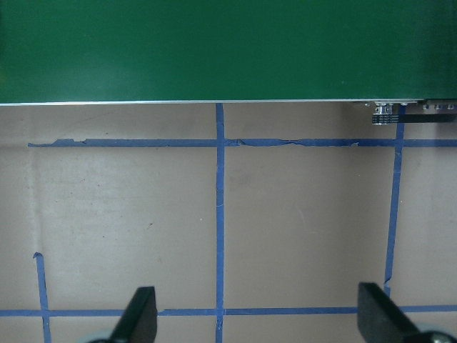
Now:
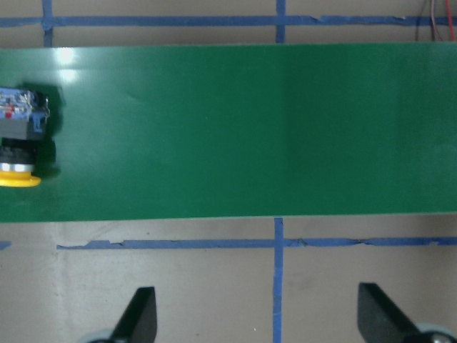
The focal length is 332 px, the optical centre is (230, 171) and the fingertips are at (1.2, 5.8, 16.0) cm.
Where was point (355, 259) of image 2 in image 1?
[286, 157]
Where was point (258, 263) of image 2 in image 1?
[202, 160]
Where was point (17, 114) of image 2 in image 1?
out of view
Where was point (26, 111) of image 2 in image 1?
out of view
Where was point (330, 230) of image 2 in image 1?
[265, 131]
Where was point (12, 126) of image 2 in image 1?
out of view
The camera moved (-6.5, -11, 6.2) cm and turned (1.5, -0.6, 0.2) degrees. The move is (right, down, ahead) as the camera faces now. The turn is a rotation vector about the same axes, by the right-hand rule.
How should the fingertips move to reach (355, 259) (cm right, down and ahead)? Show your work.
In image 1: (286, 157)
Lens distortion: small
Without the rotation = (286, 157) rotated by (-1.5, 0.6, -0.2) degrees = (290, 165)
Disparity in y = 165 - 259 = -94 px
Pixels from centre = 165 - 171 = -6 px
Depth = (focal length × move down - pixels from centre × move ahead) / disparity = (332 × (-11) - (-6) × 6.2) / (-94) = (-3652 - (-37.2)) / (-94) = -3614.8 / (-94) = 38.5 cm
Right of the camera = (x - centre x) × depth / focal length = (355 - 230) × 38.5 / 332 = 14.5 cm
Down from the camera = (y - centre y) × depth / focal length = (259 - 171) × 38.5 / 332 = 10.2 cm
From the fingertips = (right, down, depth) - fingertips = (14.5, 10.2, 38.5) - (1.2, 5.8, 16.0) = (13.3, 4.4, 22.5) cm
Between the fingers? no
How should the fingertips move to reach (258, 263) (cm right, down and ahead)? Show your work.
In image 1: (202, 160)
Lens distortion: small
Without the rotation = (202, 160) rotated by (-1.5, 0.6, -0.2) degrees = (205, 169)
Disparity in y = 169 - 263 = -94 px
Pixels from centre = 169 - 171 = -2 px
Depth = (focal length × move down - pixels from centre × move ahead) / disparity = (332 × (-11) - (-2) × 6.2) / (-94) = (-3652 - (-12.4)) / (-94) = -3639.6 / (-94) = 38.7 cm
Right of the camera = (x - centre x) × depth / focal length = (258 - 230) × 38.7 / 332 = 3.3 cm
Down from the camera = (y - centre y) × depth / focal length = (263 - 171) × 38.7 / 332 = 10.7 cm
From the fingertips = (right, down, depth) - fingertips = (3.3, 10.7, 38.7) - (1.2, 5.8, 16.0) = (2.1, 4.9, 22.7) cm
Between the fingers? no
